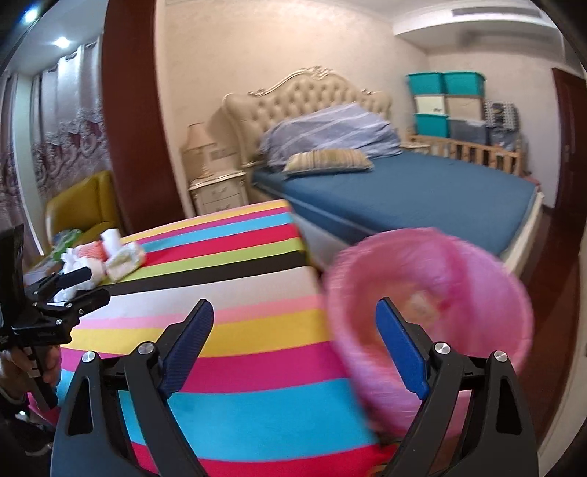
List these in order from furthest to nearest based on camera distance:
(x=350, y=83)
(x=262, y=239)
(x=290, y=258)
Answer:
1. (x=350, y=83)
2. (x=262, y=239)
3. (x=290, y=258)

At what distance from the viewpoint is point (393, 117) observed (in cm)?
264.2

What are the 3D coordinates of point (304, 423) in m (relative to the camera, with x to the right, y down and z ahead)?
(0.007, 0.140, 0.133)

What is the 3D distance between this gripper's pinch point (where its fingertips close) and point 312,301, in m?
0.132

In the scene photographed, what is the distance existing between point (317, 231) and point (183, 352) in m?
1.054

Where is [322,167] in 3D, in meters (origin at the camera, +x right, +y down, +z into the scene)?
(0.165, -0.463, 1.327)

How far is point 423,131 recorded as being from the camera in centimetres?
269.9

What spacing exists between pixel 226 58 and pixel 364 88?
1737 millimetres

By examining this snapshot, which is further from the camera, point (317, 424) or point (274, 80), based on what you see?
point (274, 80)

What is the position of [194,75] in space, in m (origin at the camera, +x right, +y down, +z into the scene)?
(-0.978, -1.619, 1.571)

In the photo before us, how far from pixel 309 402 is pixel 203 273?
26.0cm

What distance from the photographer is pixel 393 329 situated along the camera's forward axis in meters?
0.090

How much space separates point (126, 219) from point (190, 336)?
3.397 ft

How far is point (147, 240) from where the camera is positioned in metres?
0.509

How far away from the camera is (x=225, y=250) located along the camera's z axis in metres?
0.395

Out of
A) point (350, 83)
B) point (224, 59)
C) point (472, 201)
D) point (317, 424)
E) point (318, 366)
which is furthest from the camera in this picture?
point (350, 83)

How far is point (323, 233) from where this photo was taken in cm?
107.4

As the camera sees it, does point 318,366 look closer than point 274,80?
Yes

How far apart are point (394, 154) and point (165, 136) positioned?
6.362ft

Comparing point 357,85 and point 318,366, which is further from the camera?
point 357,85

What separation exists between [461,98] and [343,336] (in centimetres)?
332.8

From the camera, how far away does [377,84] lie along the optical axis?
237.2 centimetres

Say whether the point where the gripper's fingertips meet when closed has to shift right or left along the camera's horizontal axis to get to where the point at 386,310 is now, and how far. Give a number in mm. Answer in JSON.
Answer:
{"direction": "right", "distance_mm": 43}

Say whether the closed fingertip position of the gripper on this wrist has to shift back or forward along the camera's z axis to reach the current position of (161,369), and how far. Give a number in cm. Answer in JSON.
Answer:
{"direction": "back", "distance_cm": 6.9}

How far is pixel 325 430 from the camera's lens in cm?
12.5

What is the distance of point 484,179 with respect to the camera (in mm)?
1014

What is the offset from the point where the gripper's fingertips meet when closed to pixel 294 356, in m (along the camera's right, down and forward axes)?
(-0.002, 0.071, 0.065)
